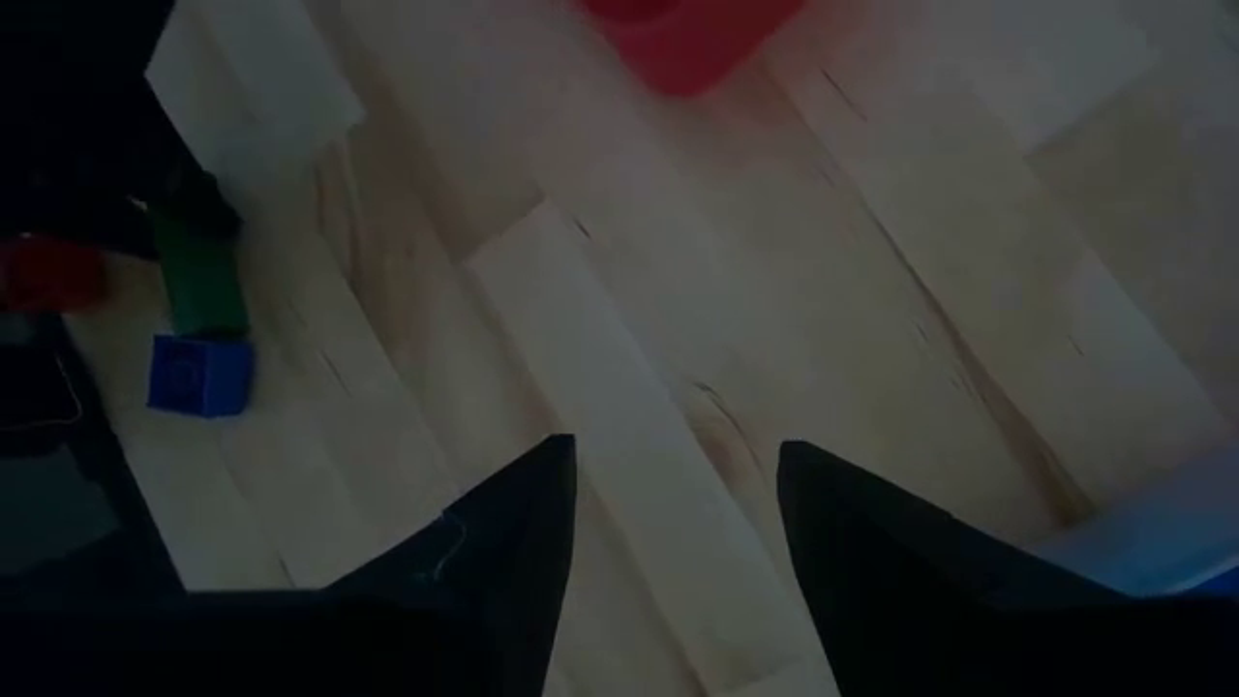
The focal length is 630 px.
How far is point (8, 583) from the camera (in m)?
0.303
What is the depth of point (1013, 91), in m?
0.201
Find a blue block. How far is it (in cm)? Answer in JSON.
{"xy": [200, 366], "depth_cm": 26.2}
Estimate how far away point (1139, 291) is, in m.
0.192
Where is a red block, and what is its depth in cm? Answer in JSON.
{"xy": [686, 39], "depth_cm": 18.0}
